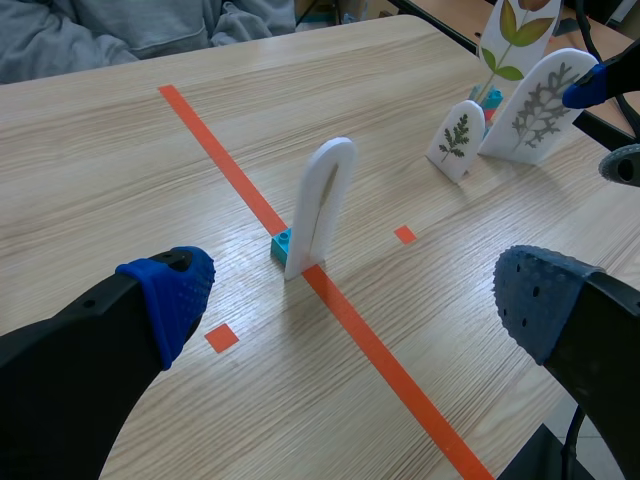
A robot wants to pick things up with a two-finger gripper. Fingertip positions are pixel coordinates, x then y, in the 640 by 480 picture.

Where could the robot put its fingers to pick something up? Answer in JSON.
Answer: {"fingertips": [[294, 162], [357, 191]]}

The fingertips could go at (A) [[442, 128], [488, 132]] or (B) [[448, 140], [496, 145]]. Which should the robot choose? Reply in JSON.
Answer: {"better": "A", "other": "slips"}

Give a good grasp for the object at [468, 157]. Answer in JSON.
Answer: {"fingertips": [[440, 120], [486, 136]]}

